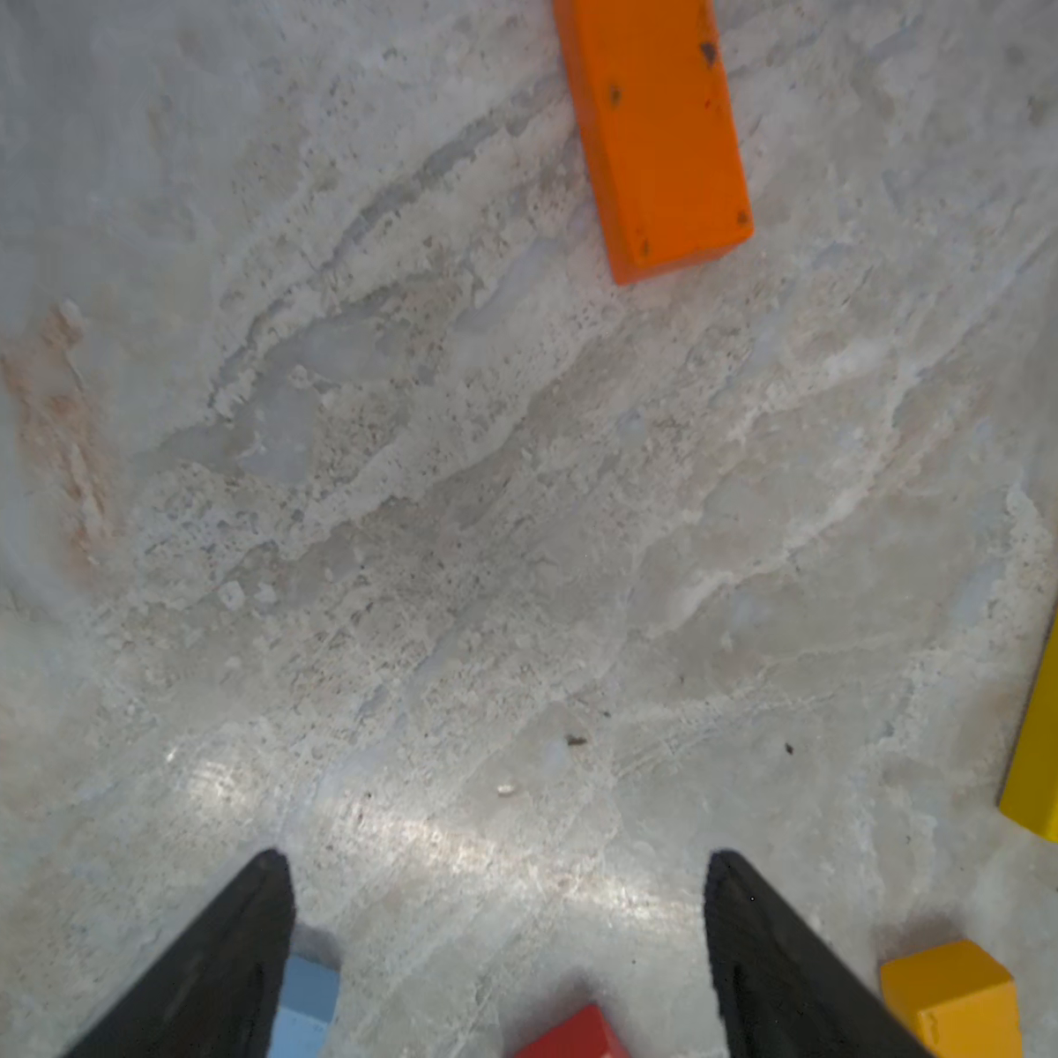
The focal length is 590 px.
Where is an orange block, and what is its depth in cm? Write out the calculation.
Position in the image: (640, 49)
Opposite edges: (583, 143), (730, 110)
Span in pixels = sqrt((730 - 583)^2 + (143 - 110)^2) = 151 px
Actual span: about 3.1 cm
Depth = focal length * actual span / span in pixels = 590 * 3.1 / 151 = 12.1 cm
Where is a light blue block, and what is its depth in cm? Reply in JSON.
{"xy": [311, 982], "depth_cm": 14.3}
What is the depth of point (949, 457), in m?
0.15
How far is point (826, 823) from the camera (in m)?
0.16
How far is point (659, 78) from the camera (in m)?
0.12
